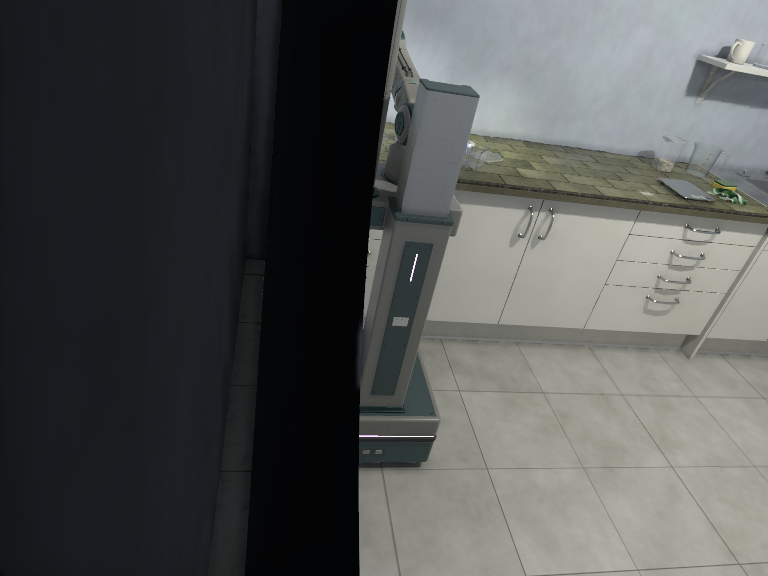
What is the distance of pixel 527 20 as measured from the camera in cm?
231.2

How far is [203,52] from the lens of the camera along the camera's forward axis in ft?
2.35

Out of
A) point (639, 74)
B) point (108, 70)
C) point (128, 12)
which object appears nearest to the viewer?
point (108, 70)

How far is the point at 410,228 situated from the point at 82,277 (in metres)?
1.16

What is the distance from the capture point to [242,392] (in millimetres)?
2093

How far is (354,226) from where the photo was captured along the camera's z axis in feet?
0.08

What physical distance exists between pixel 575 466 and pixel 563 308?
2.456 feet

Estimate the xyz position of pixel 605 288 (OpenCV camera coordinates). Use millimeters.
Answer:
(1025, 2, 2495)

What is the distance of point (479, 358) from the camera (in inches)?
99.68

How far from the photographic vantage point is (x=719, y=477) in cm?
217.0

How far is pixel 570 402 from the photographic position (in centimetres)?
238.8

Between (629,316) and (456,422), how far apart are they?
42.83 inches

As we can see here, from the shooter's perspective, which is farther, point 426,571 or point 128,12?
point 426,571

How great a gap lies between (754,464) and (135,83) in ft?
8.90

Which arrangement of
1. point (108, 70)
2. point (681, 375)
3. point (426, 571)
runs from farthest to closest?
point (681, 375) → point (426, 571) → point (108, 70)

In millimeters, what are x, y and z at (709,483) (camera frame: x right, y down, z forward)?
(1289, 774, 2133)

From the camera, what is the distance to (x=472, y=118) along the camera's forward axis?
1291 millimetres

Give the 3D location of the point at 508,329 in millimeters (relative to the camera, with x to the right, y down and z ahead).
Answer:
(610, 203, 2640)

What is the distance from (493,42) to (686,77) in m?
0.99

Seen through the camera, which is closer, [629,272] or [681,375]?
[629,272]

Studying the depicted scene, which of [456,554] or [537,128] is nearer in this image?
[456,554]

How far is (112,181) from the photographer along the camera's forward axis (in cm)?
34.0

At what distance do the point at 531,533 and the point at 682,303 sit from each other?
1.47m
